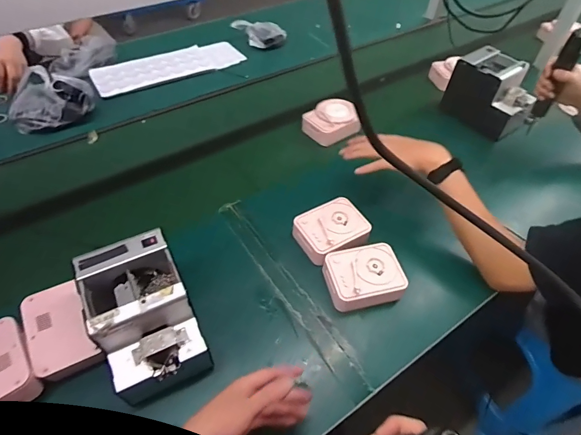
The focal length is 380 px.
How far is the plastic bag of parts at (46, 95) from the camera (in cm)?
94.3
